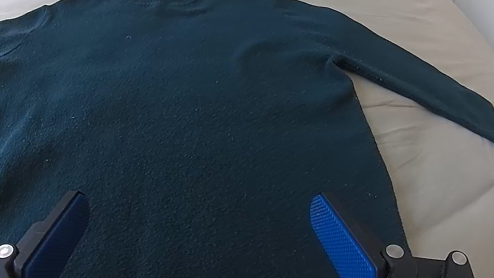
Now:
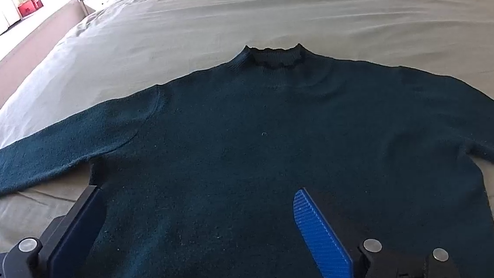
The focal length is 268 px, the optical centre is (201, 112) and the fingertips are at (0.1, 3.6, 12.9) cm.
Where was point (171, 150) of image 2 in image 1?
[45, 52]
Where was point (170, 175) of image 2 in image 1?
[40, 72]
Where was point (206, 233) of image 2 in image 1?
[63, 115]
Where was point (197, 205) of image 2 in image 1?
[59, 93]
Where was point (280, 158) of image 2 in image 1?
[137, 54]
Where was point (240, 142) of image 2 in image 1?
[104, 42]
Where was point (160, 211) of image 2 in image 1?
[28, 102]
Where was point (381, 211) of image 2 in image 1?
[230, 100]
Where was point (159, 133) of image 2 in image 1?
[39, 42]
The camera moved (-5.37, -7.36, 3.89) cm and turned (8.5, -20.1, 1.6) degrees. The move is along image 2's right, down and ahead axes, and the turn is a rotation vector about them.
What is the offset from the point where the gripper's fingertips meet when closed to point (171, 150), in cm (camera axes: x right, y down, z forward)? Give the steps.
In image 1: (45, 52)
Lens distortion: too large to triangulate
Estimated depth ≈ 33.7 cm
Right of the camera = (x - centre x) * depth / focal length = (171 - 201) * 33.7 / 268 = -3.8 cm
Down from the camera = (y - centre y) * depth / focal length = (150 - 112) * 33.7 / 268 = 4.8 cm
Offset = (right, down, depth) - fingertips = (-3.8, 4.8, 33.7) - (0.1, 3.6, 12.9) = (-3.9, 1.2, 20.8) cm
If I closed now, would that point be between the fingertips? no
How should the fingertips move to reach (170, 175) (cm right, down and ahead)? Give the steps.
In image 1: (40, 72)
Lens distortion: too large to triangulate
Estimated depth ≈ 30.9 cm
Right of the camera ≈ -3.7 cm
Down from the camera ≈ 7.4 cm
Offset = (right, down, depth) - fingertips = (-3.7, 7.4, 30.9) - (0.1, 3.6, 12.9) = (-3.8, 3.8, 18.0) cm
If I closed now, would that point be between the fingertips? no
